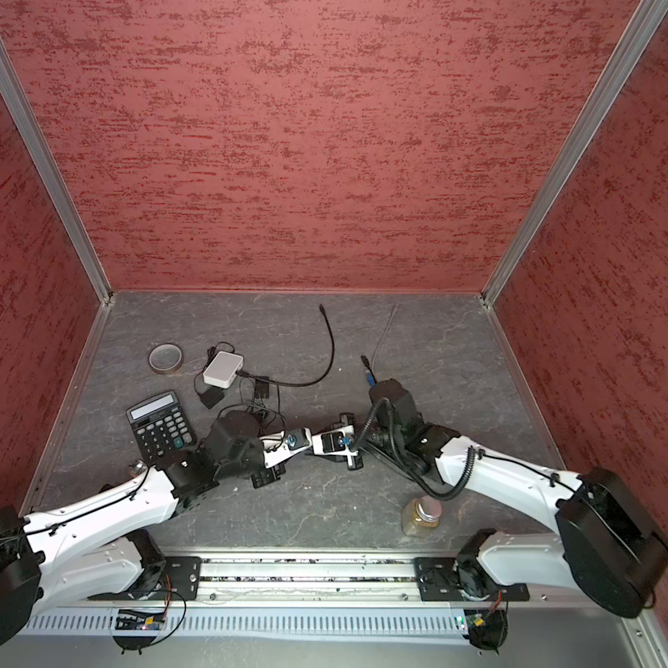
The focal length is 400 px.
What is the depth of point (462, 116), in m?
0.869
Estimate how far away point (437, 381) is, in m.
1.044
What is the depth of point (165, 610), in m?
0.720
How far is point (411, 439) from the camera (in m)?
0.670
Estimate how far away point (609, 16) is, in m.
0.744
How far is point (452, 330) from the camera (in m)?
1.158
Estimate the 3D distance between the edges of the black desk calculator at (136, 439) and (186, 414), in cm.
12.0
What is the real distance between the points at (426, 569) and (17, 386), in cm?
90.4
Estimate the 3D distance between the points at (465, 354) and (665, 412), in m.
0.439
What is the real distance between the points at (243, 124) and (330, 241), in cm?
39.0
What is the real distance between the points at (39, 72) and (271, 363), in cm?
80.7
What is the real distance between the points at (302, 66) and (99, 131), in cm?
46.6
